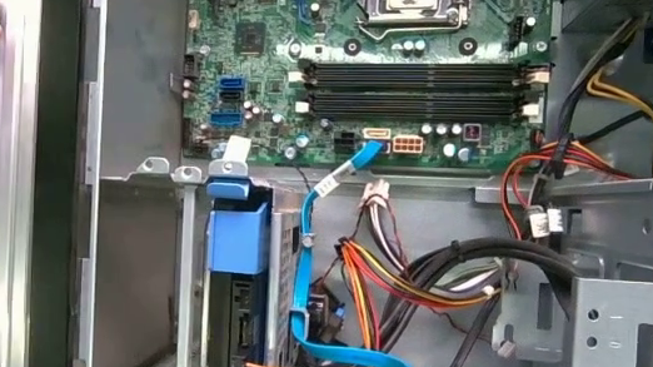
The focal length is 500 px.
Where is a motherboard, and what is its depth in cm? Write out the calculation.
Pixel: (348, 24)
Edges: (187, 27), (549, 40)
Size in pixels = √((549 − 187)² + (40 − 27)²) = 362 px
Real size ≈ 24.6 cm
Depth = focal length × real size ÷ size in pixels = 500 × 24.6 ÷ 362 = 34.0 cm
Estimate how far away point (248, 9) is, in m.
0.358
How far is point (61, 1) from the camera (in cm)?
21.2
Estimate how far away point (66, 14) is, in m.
0.212
